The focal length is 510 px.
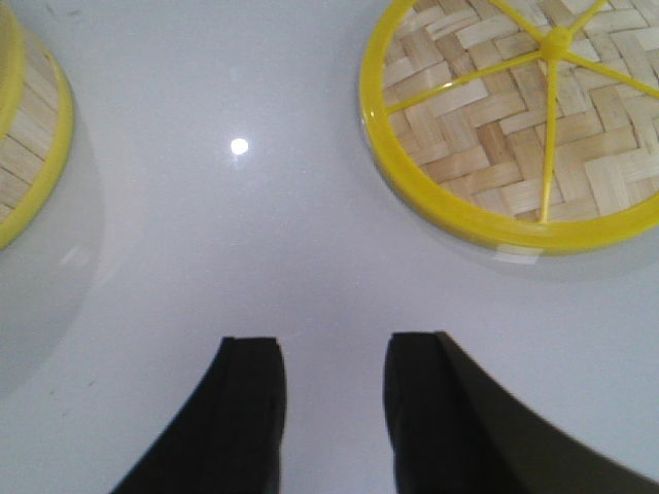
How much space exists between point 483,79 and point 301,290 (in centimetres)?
16.3

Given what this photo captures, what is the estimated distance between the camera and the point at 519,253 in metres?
0.295

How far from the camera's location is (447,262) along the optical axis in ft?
0.984

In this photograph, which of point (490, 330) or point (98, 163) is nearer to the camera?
point (490, 330)

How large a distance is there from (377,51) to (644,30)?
157 millimetres

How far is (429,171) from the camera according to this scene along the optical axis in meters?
0.296

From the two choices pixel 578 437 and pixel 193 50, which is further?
pixel 193 50

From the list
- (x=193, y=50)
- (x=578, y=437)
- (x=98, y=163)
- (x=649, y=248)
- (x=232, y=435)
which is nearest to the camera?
(x=232, y=435)

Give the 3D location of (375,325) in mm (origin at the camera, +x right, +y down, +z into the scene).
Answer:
(28, 52, 292)

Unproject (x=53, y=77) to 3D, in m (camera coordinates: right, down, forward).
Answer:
(-0.184, -0.106, 0.346)

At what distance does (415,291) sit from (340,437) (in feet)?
0.298

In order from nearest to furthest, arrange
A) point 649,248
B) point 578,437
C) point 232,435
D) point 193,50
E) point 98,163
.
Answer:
point 232,435 < point 578,437 < point 649,248 < point 98,163 < point 193,50

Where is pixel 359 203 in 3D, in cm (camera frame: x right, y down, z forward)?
(2.1, -2.0, 31.8)

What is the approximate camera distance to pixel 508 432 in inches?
2.98

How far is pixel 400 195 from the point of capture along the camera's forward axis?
31.2 cm

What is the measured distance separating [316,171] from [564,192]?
0.146 metres

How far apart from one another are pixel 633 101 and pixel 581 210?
0.070 m

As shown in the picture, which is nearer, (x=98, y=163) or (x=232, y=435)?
(x=232, y=435)

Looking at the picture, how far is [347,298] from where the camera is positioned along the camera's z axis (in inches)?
11.75

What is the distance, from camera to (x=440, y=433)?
3.25 inches

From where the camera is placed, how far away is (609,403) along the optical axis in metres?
0.267

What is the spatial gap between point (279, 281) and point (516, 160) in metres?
0.153

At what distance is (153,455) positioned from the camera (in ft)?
0.248
